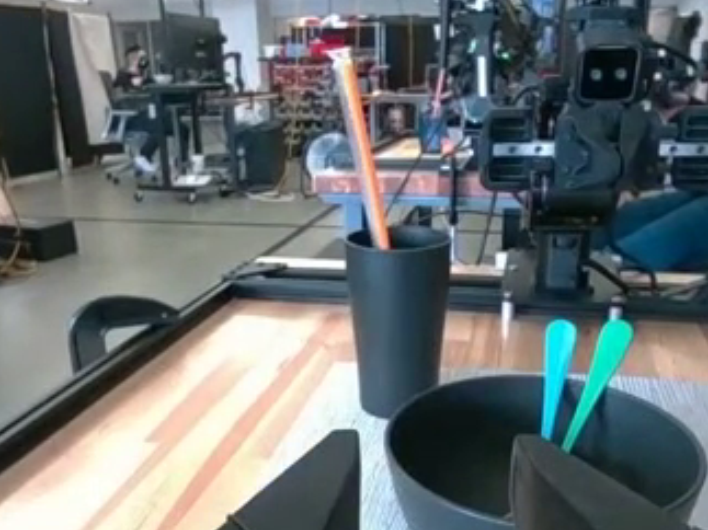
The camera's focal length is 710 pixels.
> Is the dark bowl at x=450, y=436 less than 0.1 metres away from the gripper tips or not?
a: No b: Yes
a: No
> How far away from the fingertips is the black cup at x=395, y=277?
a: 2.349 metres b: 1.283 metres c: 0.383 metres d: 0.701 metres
c: 0.383 metres
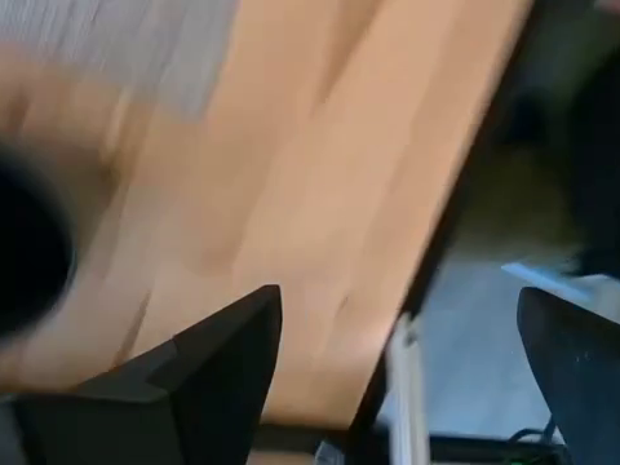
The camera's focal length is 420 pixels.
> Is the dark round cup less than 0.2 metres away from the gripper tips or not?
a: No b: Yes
a: No
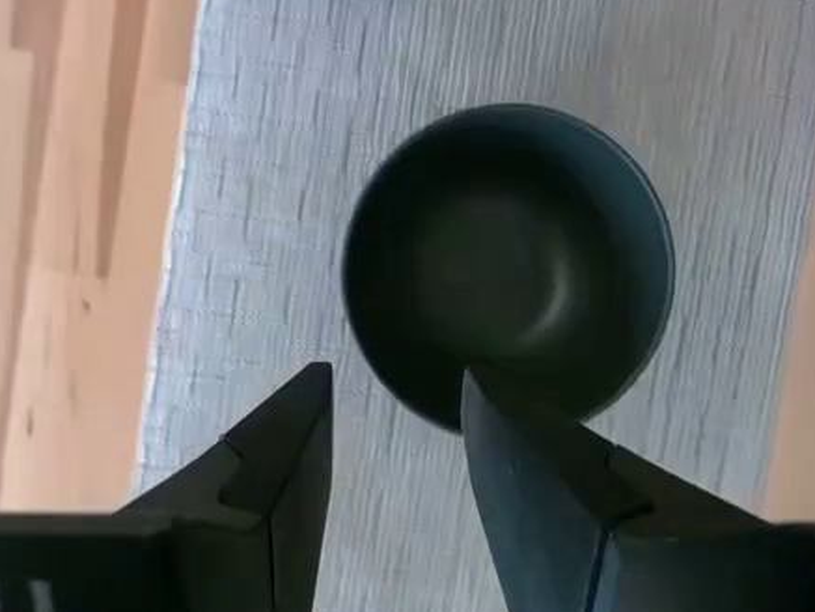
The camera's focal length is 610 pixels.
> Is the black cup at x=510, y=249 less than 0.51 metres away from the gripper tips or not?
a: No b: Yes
b: Yes
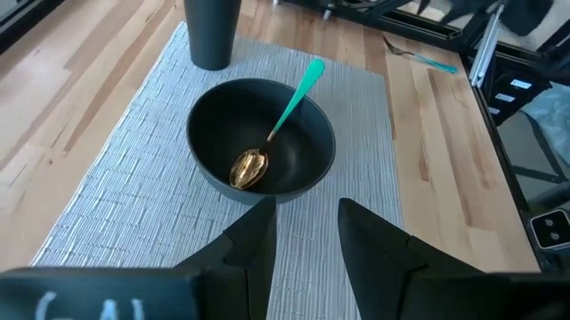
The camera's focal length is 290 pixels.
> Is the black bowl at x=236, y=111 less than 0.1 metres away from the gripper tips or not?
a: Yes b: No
b: No
